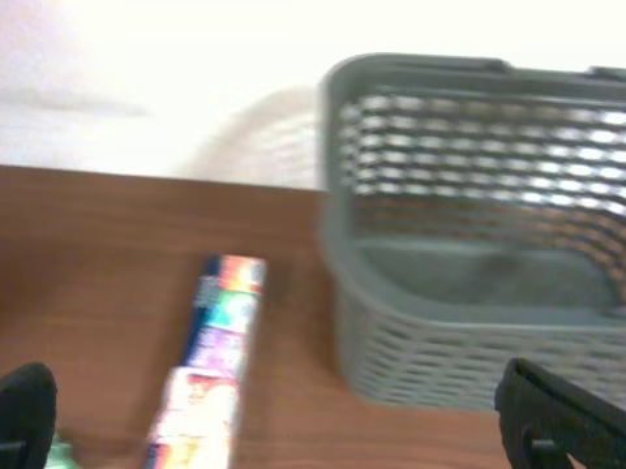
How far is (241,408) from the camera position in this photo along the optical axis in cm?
46.2

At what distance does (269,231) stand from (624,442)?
0.58 m

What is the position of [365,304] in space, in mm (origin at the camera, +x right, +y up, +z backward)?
(29, -39, -239)

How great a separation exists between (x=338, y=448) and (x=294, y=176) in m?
0.40

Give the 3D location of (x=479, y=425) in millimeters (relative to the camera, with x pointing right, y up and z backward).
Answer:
(182, -210, -470)

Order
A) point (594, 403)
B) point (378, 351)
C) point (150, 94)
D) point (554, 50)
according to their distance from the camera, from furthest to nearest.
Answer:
point (150, 94)
point (554, 50)
point (378, 351)
point (594, 403)

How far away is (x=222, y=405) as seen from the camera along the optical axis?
0.40 meters

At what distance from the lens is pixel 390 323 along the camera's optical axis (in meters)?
0.25

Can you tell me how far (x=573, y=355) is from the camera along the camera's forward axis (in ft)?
0.95

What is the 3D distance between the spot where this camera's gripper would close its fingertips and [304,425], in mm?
399

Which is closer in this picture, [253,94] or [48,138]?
[253,94]

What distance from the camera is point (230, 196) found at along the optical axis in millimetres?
675

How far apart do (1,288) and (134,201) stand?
215mm

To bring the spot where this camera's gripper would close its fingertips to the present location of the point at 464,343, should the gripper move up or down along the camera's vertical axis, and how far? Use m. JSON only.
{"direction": "down", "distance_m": 0.037}

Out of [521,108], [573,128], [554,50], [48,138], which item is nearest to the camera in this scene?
[521,108]

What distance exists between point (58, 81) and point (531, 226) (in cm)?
67.9

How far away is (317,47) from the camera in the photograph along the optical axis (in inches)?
20.36

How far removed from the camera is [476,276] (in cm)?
56.3

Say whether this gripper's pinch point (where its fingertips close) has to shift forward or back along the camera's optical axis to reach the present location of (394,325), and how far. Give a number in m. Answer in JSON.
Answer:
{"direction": "forward", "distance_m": 0.155}

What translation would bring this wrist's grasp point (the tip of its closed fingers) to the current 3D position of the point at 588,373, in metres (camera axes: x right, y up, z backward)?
(0.208, -0.068, -0.224)

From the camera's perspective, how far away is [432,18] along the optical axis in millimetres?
486

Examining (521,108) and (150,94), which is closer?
(521,108)

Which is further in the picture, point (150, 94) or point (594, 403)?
point (150, 94)

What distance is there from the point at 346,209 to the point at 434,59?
23.5 cm

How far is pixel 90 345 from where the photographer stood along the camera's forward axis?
19.43 inches

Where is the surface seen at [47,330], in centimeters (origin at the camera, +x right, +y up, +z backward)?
(-32.6, -11.8, -50.1)

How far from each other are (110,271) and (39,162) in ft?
0.89
